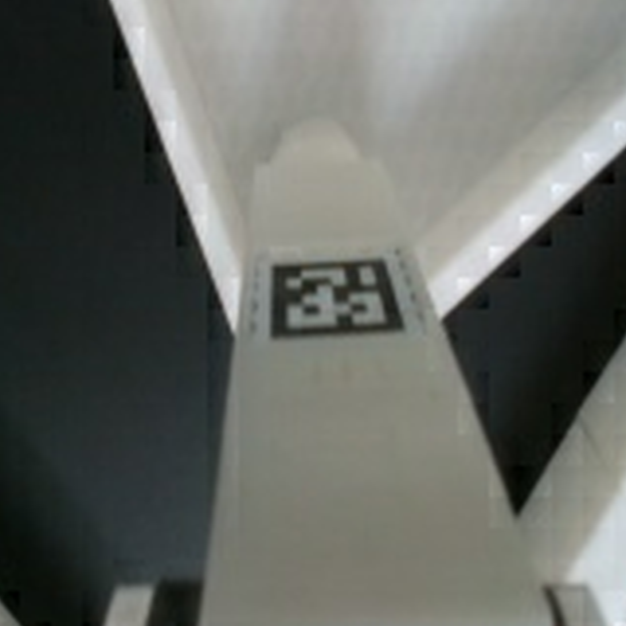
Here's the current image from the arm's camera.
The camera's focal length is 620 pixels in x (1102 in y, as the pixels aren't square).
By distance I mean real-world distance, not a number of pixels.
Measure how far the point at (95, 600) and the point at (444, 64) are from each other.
5.9 in

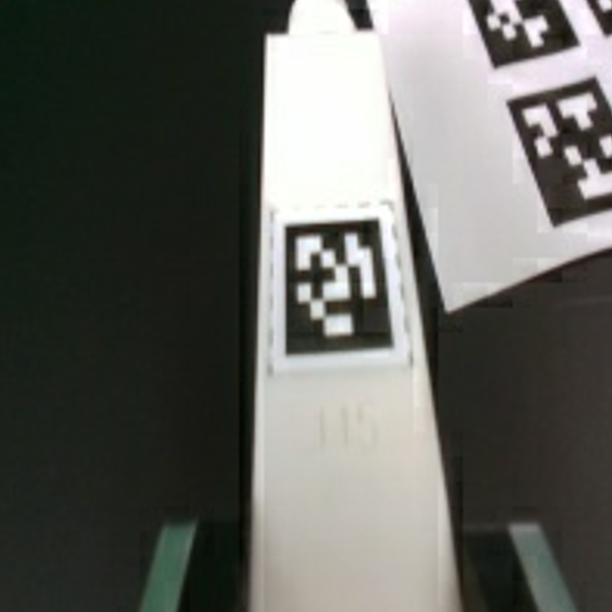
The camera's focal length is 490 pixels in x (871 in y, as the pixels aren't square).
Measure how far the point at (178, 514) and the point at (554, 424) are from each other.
5.6 in

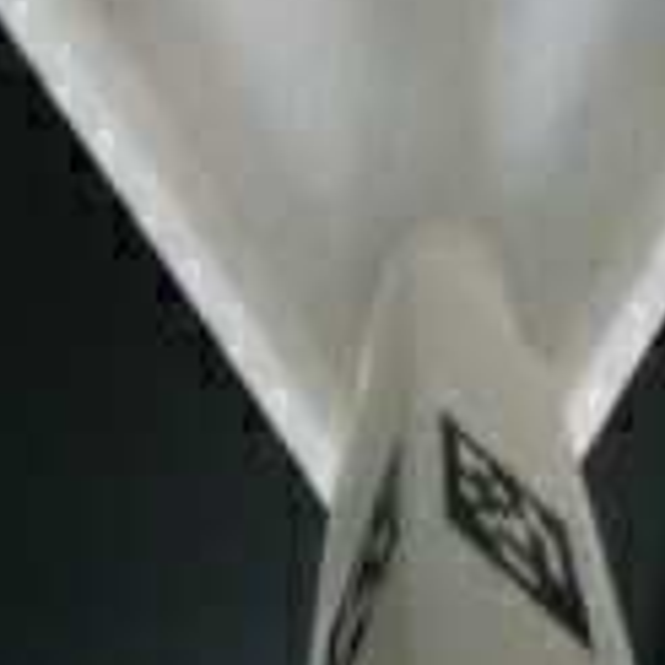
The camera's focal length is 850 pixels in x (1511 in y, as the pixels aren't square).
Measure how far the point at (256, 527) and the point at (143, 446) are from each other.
1.1 in

